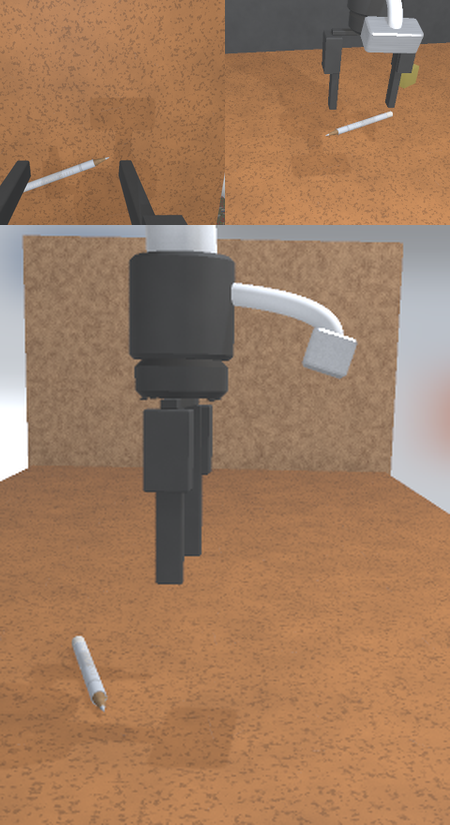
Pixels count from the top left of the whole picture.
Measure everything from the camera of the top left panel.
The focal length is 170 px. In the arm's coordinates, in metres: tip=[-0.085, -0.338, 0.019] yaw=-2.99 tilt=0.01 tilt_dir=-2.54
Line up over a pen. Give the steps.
Pen: pixel (63, 174)
Going straight down, the gripper lands at: (78, 128)
Gap right in the picture ≈ -0.020 m
Gap up in the picture ≈ -0.067 m
Picture right, in the arm's axes = (cos(yaw), sin(yaw)) = (cos(-2.99), sin(-2.99)) = (-0.989, -0.151)
Picture up, in the arm's axes = (-sin(yaw), cos(yaw)) = (0.151, -0.989)
Move = gap right × picture right + gap up × picture up = -0.020 × (-0.989, -0.151) + (-0.067) × (0.151, -0.989) = (0.010, 0.069) m
Target = tip + move = (-0.085, -0.338) + (0.010, 0.069) = (-0.075, -0.269) m
Length of the move = √(0.010² + 0.069²) = 0.070 m
Lined up before moving (within 0.02 m)? 0.070 ≥ 0.02, so no
